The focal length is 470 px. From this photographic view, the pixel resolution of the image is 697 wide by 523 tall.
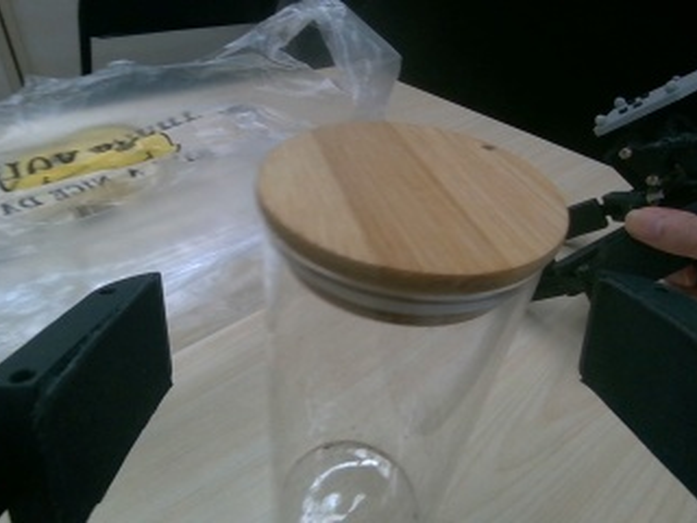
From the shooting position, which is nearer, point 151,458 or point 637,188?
point 151,458

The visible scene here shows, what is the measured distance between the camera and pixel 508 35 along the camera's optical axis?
3.661ft

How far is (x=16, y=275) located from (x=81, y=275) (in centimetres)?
3.9

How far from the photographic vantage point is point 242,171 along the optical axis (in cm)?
41.0

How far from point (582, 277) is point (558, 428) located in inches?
3.26

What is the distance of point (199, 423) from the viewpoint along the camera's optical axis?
0.232 meters

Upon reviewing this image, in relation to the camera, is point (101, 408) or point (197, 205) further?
point (197, 205)

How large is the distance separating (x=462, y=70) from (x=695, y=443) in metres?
1.318

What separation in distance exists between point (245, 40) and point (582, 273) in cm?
33.0

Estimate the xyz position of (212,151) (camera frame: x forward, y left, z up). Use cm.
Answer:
(42.7, 12.5, 10.1)

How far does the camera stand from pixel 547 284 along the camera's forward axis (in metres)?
0.288

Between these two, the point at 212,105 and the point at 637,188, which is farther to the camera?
the point at 212,105

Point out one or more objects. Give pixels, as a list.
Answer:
- glass jar (380, 371)

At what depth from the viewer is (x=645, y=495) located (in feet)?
0.755

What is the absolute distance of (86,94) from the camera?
344mm

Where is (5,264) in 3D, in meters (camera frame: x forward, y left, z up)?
(0.296, 0.223, -0.002)

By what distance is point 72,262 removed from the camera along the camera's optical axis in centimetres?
30.5

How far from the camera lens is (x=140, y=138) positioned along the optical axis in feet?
1.289
